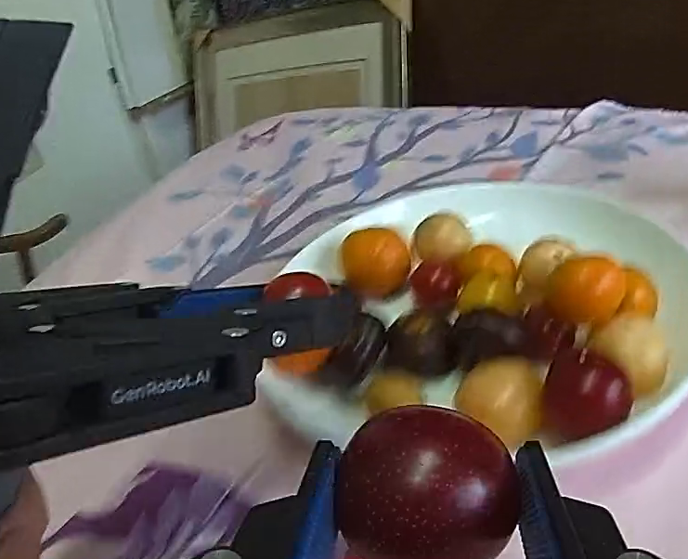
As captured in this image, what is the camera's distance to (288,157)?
24.64 inches

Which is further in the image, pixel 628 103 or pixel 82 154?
pixel 82 154

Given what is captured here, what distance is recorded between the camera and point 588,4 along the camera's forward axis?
0.96 meters

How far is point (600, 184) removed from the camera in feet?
1.42

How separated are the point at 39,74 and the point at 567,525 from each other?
143 millimetres

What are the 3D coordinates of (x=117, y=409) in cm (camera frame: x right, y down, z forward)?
(-5.2, 2.8, 12.0)

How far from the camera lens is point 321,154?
600mm

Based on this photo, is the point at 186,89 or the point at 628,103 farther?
the point at 186,89

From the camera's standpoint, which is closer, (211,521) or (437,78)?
(211,521)

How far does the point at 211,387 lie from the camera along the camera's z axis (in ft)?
0.45

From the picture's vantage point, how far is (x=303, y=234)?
0.47 metres

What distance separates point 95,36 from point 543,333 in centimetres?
144.4

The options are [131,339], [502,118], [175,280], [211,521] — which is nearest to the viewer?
[131,339]

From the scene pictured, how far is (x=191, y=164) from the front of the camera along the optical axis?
689 millimetres

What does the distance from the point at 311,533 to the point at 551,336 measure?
207 millimetres

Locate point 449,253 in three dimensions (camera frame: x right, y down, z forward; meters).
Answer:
(0.064, -0.016, 0.343)

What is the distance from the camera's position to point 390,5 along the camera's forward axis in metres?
1.16

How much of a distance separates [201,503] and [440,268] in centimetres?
18.7

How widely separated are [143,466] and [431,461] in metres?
0.24

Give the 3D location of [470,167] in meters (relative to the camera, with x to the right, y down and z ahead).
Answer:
(0.113, -0.103, 0.505)

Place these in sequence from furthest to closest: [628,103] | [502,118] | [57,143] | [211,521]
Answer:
[57,143]
[628,103]
[502,118]
[211,521]

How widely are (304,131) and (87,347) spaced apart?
0.59 meters

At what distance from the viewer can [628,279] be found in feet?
0.88
